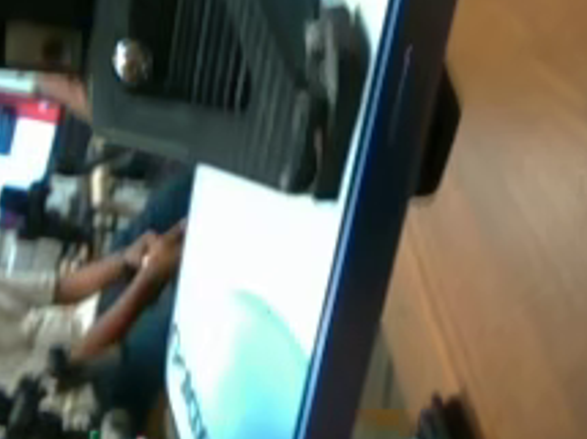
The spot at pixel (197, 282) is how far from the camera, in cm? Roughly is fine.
18 cm from the camera.
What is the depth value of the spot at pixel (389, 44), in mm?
Looks like 98 mm.
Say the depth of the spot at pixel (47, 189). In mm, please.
The camera is 3185 mm from the spot at pixel (47, 189).
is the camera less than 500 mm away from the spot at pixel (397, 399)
nope
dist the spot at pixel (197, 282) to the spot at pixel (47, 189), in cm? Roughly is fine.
I'd say 314 cm.
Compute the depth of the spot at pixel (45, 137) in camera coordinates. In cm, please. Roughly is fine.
Depth: 345 cm.
